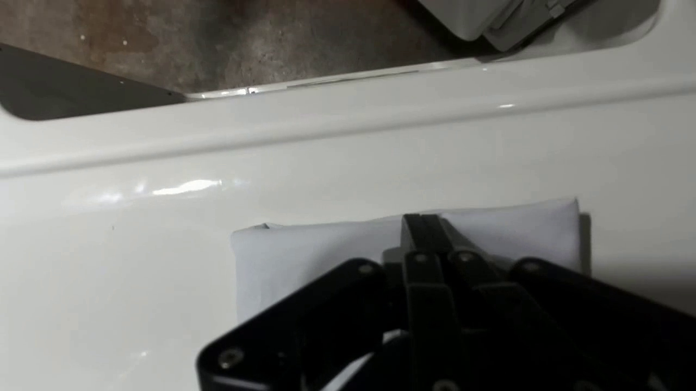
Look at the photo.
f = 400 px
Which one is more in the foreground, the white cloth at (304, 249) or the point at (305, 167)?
white cloth at (304, 249)
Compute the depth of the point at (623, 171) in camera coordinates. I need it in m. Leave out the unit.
0.199
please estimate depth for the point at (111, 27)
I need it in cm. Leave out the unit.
111.2
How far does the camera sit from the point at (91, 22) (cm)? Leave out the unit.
111.5
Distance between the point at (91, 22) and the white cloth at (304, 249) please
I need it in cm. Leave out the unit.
128.2
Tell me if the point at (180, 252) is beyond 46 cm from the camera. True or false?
False
